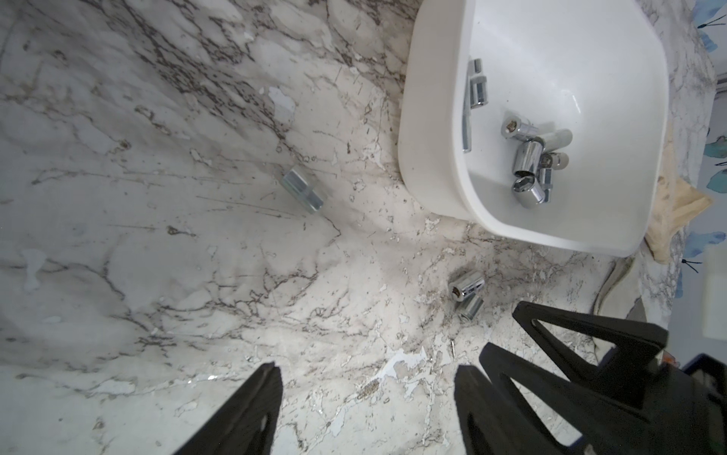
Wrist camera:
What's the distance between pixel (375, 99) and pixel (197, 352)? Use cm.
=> about 16.9 cm
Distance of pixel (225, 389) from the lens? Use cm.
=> about 13.9 cm
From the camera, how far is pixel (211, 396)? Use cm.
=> about 13.6 cm
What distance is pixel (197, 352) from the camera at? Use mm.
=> about 131 mm
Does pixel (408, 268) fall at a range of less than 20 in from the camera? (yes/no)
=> yes
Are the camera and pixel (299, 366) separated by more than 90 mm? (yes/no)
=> yes
